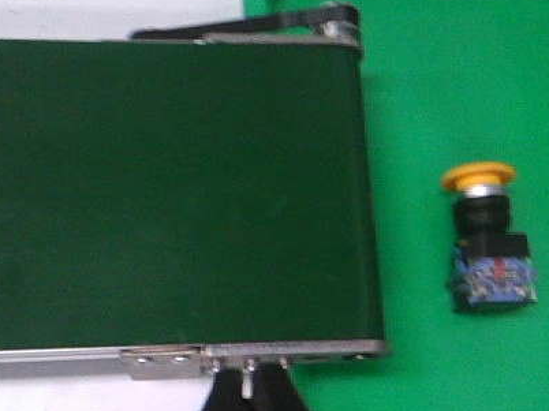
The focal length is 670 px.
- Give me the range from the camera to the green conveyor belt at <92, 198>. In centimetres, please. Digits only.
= 29.1
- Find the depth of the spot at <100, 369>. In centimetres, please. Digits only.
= 33.1
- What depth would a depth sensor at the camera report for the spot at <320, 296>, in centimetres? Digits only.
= 28.8
